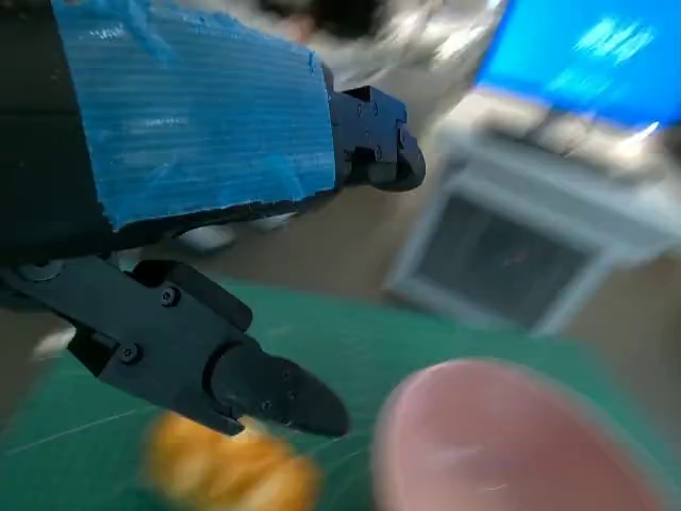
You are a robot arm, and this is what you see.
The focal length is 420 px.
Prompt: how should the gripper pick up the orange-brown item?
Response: Gently, with a light squeeze from both sides.

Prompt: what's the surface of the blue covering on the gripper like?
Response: It has fine parallel ridges running across it, with some wrinkles near the edge.

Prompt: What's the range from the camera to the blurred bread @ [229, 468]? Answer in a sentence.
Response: In camera coordinates, the blurred bread @ [229, 468] has a depth of 24.9 centimetres.

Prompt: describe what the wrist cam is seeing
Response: A black gripper with a blue-covered body hangs over a green work surface, with a blurry orange-brown bread-like item and a pink dish below it. In the background there's a bright blue screen above a grey and white cabinet or box-like unit. Most of the scene apart from the gripper is motion blurred.

